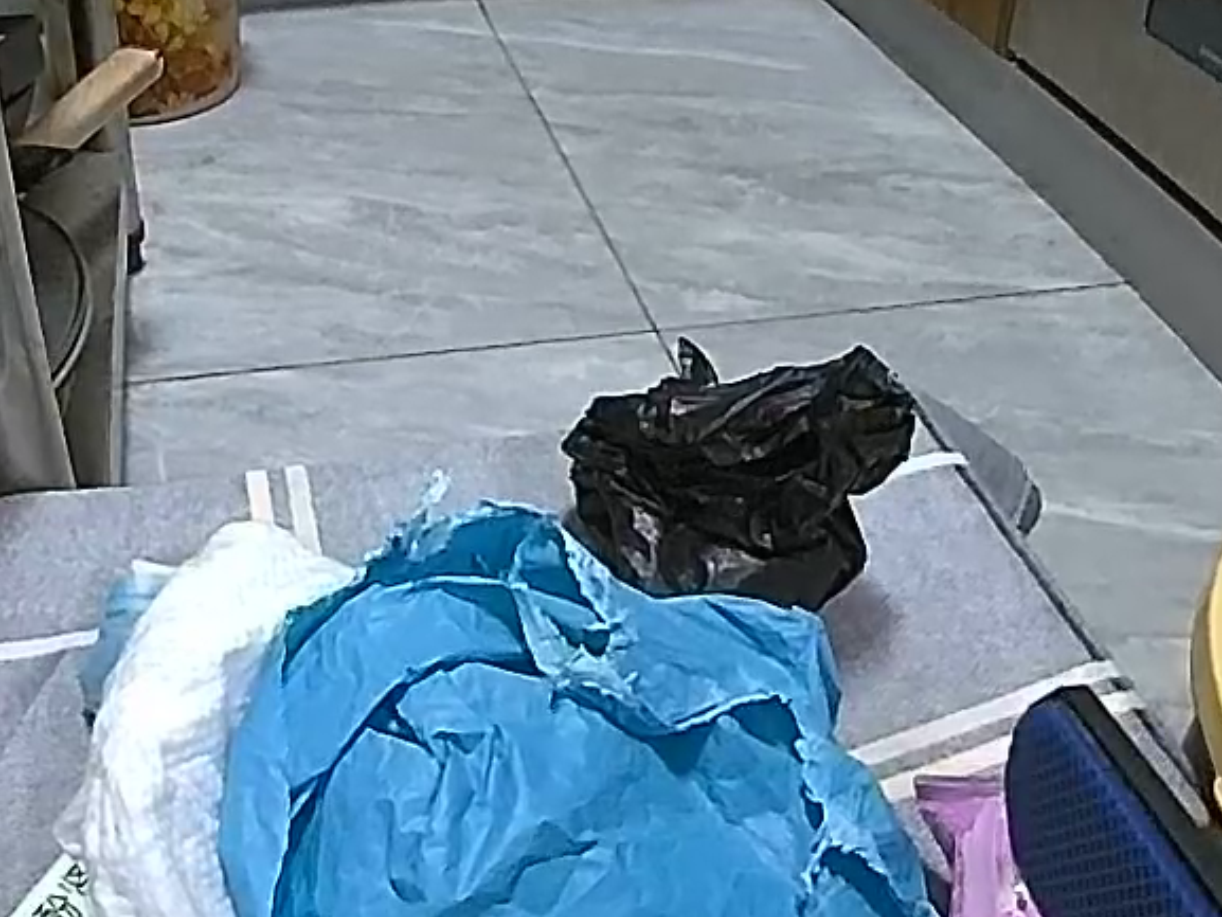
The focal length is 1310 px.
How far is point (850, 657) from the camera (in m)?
0.415
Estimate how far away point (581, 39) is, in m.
1.477
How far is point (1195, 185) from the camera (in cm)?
93.7
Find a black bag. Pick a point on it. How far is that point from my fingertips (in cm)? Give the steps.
Where the fingertips would meet: at (470, 694), depth ≈ 13.1 cm
Black bag: at (704, 479), depth ≈ 40.9 cm
Forward = object depth − fingertip depth = 40.9 − 13.1 = 27.8 cm
Right of the fingertips ≈ 7.3 cm
Down from the fingertips ≈ 0.5 cm
Straight-line distance = √(forward² + right² + down²) = √(27.8² + 7.3² + 0.5²) = 28.7 cm
